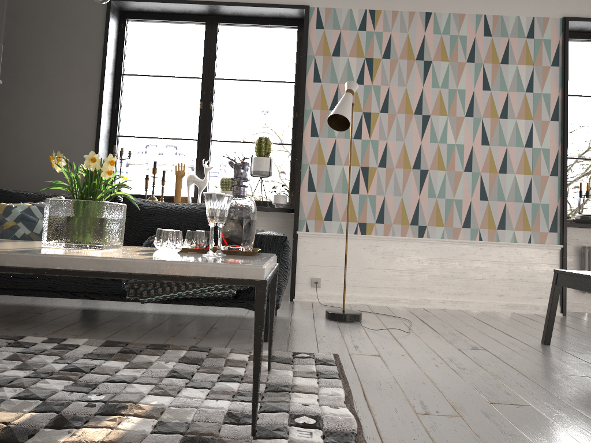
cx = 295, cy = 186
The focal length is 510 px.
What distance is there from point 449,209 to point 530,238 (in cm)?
73

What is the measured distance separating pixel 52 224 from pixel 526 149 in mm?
3970

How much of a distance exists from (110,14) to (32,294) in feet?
9.31

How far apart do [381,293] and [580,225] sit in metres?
1.82

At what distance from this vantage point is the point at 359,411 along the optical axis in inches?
69.9

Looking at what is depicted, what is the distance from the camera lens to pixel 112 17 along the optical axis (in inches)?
184

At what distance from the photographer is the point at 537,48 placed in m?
4.56

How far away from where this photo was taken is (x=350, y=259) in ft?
14.5

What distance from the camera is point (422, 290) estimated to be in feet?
14.4

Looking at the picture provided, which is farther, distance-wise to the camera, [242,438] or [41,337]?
[41,337]

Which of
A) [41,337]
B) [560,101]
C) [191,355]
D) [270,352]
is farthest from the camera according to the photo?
[560,101]

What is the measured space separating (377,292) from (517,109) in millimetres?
2031

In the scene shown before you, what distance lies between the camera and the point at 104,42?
15.1ft

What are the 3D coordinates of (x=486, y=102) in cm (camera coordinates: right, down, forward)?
(169, -75, 452)

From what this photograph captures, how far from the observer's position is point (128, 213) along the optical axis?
3.39m

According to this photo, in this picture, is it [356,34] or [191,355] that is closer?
[191,355]

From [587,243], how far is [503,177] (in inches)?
42.3

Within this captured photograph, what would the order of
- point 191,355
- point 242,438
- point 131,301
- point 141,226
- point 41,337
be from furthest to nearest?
point 141,226 > point 131,301 > point 41,337 > point 191,355 > point 242,438

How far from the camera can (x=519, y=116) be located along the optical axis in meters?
4.51

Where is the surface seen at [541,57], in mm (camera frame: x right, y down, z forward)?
(2193, -1152, 4549)

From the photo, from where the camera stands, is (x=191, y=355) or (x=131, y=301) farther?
(x=131, y=301)

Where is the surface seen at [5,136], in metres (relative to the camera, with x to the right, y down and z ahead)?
(-2.59, -0.44, 4.56)

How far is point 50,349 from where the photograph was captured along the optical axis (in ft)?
7.57
